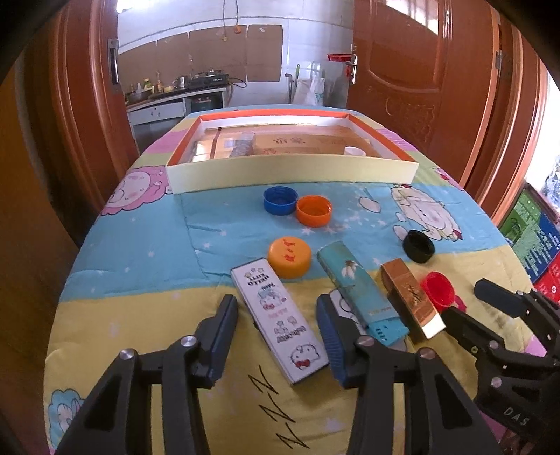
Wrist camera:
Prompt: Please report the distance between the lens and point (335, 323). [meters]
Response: 0.086 m

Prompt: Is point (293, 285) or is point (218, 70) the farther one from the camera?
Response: point (218, 70)

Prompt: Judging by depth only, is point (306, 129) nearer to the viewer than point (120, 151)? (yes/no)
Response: no

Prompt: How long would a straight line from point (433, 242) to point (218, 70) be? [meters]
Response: 1.848 m

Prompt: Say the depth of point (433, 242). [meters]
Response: 0.168 m

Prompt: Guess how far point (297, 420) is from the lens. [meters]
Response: 0.078 m

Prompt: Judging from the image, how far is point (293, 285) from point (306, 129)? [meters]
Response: 0.316 m

